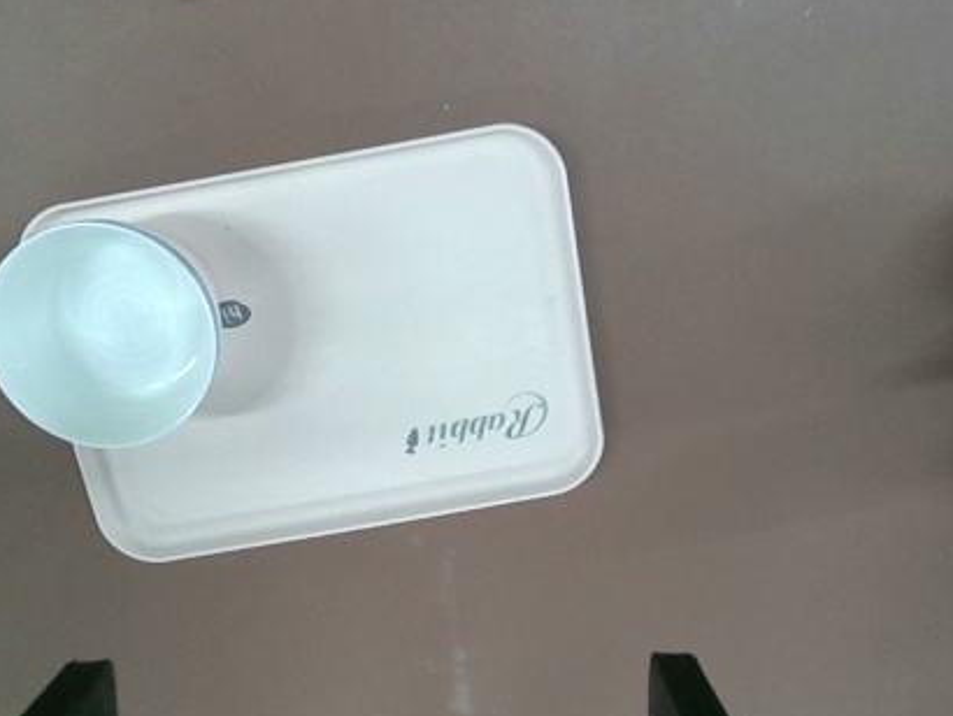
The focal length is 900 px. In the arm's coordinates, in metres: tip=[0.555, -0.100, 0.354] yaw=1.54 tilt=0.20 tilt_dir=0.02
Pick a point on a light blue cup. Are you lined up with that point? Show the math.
Light blue cup: at (98, 317)
Going straight down, the gripper lands at: (417, 264)
Offset right in the image ≈ -0.176 m
Offset up in the image ≈ -0.020 m
Image right, in the arm's axes = (cos(yaw), sin(yaw)) = (cos(1.54), sin(1.54)) = (0.031, 1.000)
Image up, in the arm's axes = (-sin(yaw), cos(yaw)) = (-1.000, 0.031)
Move = offset right × image right + offset up × image up = -0.176 × (0.031, 1.000) + (-0.020) × (-1.000, 0.031) = (0.015, -0.177) m
Goal = tip + move = (0.555, -0.100) + (0.015, -0.177) = (0.570, -0.277) m
Distance to move = √(0.015² + (-0.177)²) = 0.178 m
Lined up (within 0.02 m)? 0.178 ≥ 0.02, so no
